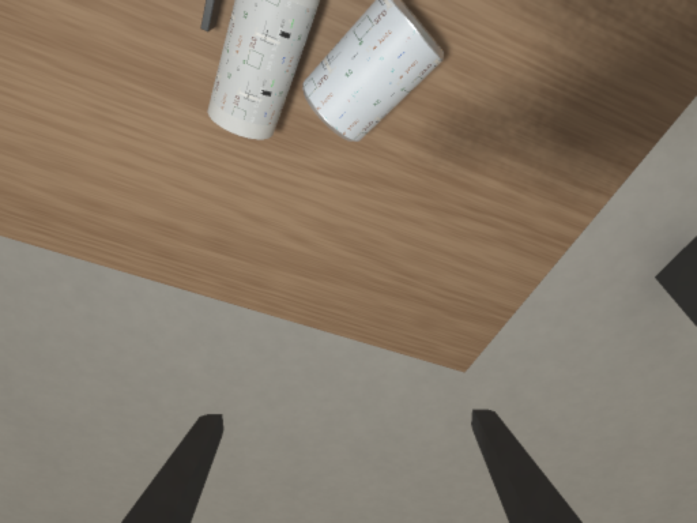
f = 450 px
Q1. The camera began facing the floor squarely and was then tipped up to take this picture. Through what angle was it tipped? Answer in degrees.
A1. 36

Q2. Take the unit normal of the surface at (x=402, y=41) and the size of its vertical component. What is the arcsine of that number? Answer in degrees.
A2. 82

